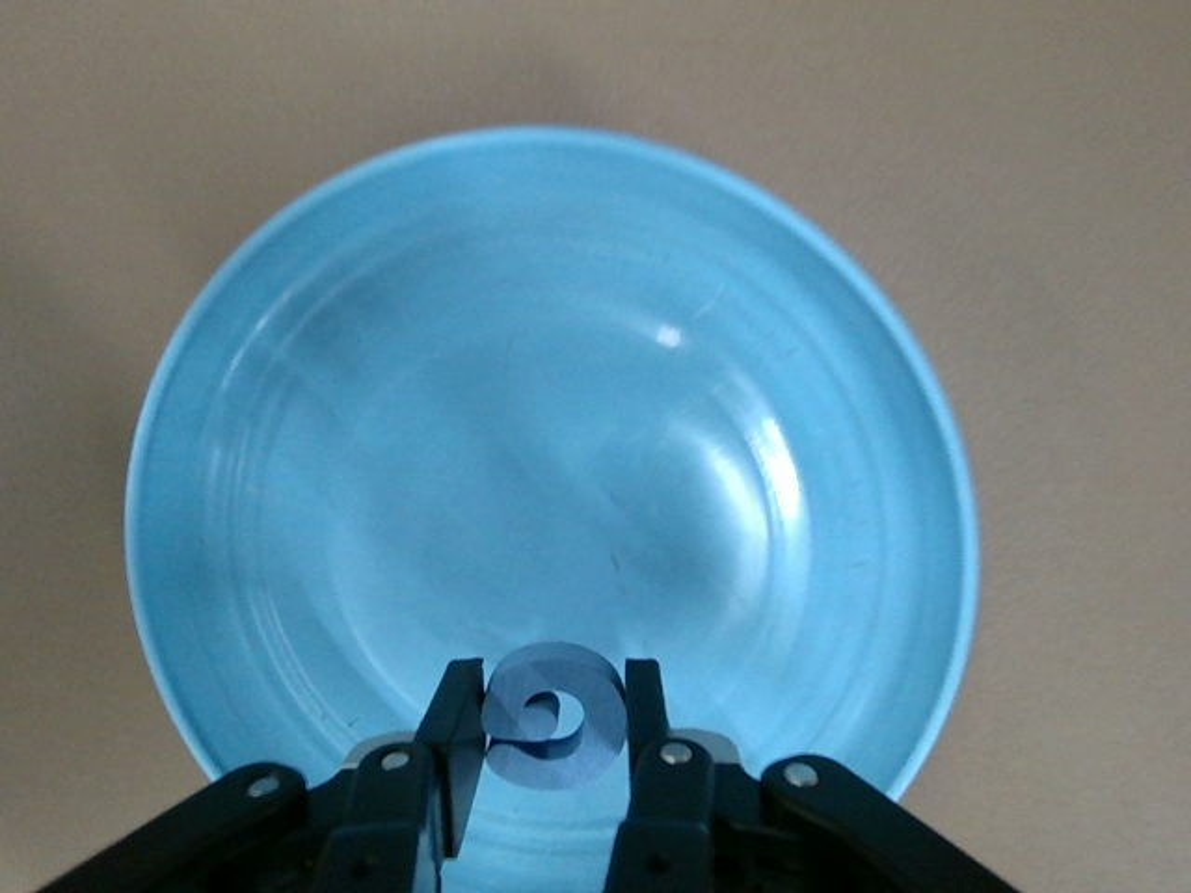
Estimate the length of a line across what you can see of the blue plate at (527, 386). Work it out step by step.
True span ≈ 18.6 cm
Edges: (134, 447), (964, 468)
Apparent span = √((964 − 134)² + (468 − 447)²) = 830 px
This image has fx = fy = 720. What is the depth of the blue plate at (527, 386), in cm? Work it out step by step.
Depth = focal length × true span ÷ apparent span = 720 × 18.6 ÷ 830 = 16.1 cm
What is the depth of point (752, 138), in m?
0.170
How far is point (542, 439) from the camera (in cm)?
18.0
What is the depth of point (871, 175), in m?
0.168
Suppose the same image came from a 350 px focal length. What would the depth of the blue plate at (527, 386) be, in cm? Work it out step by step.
Depth = focal length × true span ÷ apparent span = 350 × 18.6 ÷ 830 = 7.8 cm
